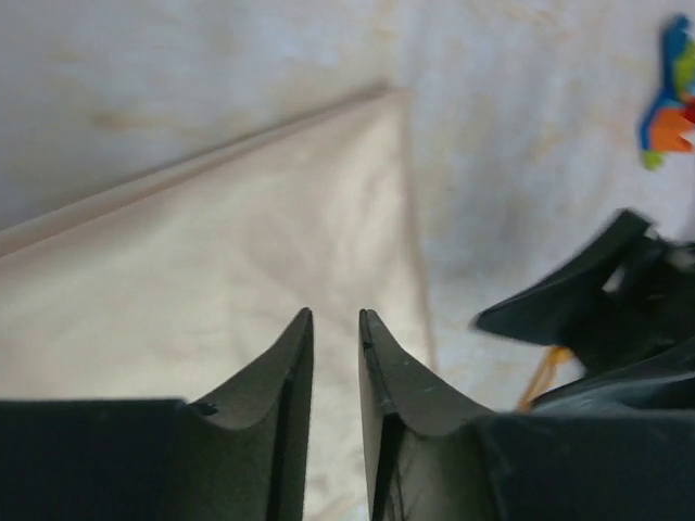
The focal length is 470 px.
Input: Camera-to-spot at x=687, y=182 range? (in metres) Round it. Just the number.
Output: 0.67
Input: From where this photo was taken, how far away is the spot at x=601, y=233? (in metres) Round it. Just the number.
Output: 0.30
Input: Who's farther from the camera here, the spot at x=217, y=397 or the spot at x=660, y=45?
Output: spot at x=660, y=45
Input: what is distance of the spot at x=164, y=354 to the camera
(in metres) Round it. Just the number.
Output: 0.20
Input: Give an estimate of the distance between the spot at x=164, y=354 and the spot at x=660, y=45. (in metres) Round it. Just the number.
Output: 0.55
Input: The spot at x=331, y=26 or the spot at x=7, y=216: which one is farther away from the camera?
Output: spot at x=331, y=26
